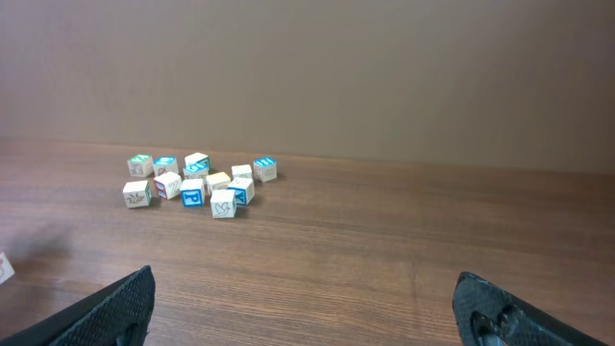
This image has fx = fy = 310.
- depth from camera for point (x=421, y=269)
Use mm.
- about 349 mm
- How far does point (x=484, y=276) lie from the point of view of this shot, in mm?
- about 340 mm
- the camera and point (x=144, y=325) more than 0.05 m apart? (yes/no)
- yes
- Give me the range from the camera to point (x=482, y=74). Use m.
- about 0.522 m
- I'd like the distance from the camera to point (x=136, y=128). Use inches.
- about 26.1 in
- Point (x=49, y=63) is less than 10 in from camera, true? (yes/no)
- no
